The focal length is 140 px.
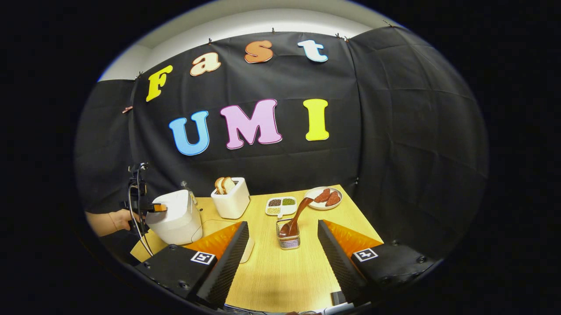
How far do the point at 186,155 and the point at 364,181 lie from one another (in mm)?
1328

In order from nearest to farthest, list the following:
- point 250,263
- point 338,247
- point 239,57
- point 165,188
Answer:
point 338,247 < point 250,263 < point 239,57 < point 165,188

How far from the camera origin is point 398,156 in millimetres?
619

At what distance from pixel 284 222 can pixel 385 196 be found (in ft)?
2.403

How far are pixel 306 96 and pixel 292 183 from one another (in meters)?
0.679

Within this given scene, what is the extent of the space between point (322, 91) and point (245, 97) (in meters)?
0.510

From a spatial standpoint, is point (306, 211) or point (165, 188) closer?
point (306, 211)

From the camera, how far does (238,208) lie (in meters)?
0.627

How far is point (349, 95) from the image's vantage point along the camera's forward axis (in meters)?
0.807

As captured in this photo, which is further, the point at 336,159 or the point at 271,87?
the point at 336,159

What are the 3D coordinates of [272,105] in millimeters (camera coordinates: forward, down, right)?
(814, -392, -51)

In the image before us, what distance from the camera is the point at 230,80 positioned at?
74.5cm

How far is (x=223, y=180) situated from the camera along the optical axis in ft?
2.089

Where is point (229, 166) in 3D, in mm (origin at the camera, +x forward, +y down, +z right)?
(903, 43, -349)

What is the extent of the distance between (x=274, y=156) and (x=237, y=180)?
30.2cm

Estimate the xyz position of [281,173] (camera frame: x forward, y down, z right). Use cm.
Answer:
(93.6, 9.9, 0.1)

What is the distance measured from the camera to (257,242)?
1.508ft

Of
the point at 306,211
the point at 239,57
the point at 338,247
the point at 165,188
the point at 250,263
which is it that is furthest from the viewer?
the point at 165,188

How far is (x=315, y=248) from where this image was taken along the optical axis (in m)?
0.394

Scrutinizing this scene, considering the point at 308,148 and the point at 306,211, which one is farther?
the point at 308,148

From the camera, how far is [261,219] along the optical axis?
2.005 ft

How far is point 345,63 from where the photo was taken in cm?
73.4

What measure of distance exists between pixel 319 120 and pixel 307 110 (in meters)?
0.104
